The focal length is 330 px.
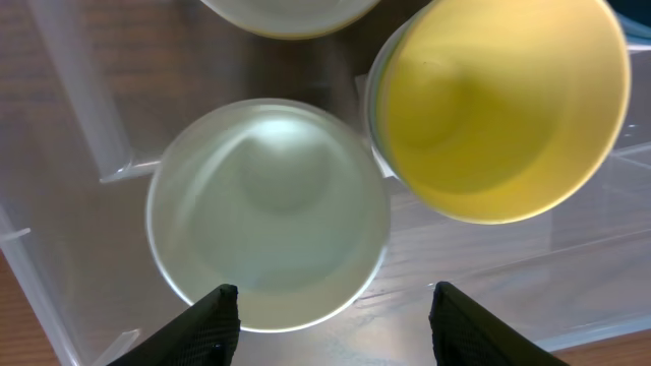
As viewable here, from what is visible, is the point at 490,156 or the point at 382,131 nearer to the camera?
the point at 382,131

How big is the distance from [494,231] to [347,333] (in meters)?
0.142

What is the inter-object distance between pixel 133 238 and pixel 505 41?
10.27 inches

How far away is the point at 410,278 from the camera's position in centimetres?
25.8

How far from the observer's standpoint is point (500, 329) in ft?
0.210

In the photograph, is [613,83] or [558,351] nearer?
[613,83]

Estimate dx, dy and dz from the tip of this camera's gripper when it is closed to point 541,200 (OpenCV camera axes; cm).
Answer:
(7.4, -2.8, 1.7)

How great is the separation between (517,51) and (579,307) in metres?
0.246

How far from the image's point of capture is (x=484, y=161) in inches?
5.84

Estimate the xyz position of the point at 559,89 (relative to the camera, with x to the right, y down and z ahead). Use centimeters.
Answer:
(8.6, -3.5, 12.1)

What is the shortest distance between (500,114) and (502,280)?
16.4cm

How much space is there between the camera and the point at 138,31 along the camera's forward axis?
0.687 ft

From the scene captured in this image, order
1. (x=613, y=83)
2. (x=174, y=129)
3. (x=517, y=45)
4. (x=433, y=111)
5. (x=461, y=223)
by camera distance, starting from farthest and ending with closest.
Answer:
(x=461, y=223)
(x=174, y=129)
(x=433, y=111)
(x=517, y=45)
(x=613, y=83)

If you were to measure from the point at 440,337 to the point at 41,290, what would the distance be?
306 millimetres

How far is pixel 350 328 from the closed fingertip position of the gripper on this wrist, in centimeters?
19.2

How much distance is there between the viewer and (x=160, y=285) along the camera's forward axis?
0.252 metres

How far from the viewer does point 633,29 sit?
0.428 ft

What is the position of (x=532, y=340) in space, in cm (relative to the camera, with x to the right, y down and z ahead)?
(17.3, 13.2, 27.6)

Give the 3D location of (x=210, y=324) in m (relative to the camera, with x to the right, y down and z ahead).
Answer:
(-0.028, 0.033, 0.077)

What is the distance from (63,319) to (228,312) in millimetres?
255

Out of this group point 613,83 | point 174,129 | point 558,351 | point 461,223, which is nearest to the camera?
point 613,83

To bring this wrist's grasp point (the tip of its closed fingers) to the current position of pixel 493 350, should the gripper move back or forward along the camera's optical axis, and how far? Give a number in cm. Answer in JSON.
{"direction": "back", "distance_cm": 3.5}

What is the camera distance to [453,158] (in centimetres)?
16.5

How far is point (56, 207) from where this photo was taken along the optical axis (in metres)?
0.235

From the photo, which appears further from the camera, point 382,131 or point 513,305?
point 513,305

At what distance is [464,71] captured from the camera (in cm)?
17.6

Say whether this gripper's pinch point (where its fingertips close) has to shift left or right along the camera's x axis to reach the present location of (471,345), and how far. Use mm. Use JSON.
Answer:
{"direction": "right", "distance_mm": 28}
